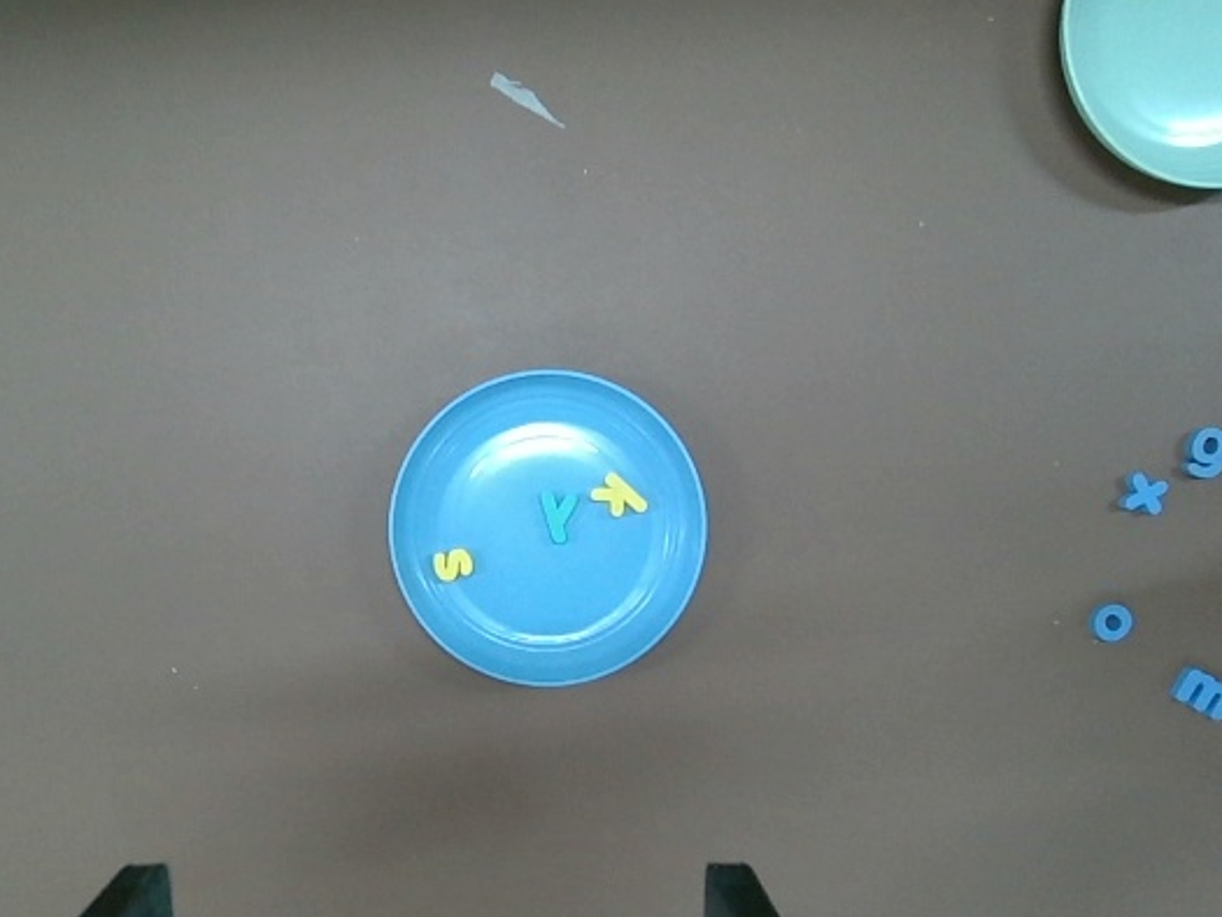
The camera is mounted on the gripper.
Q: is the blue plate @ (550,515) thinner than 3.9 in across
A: No
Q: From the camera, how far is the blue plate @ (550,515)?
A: Estimated at 22.7 in.
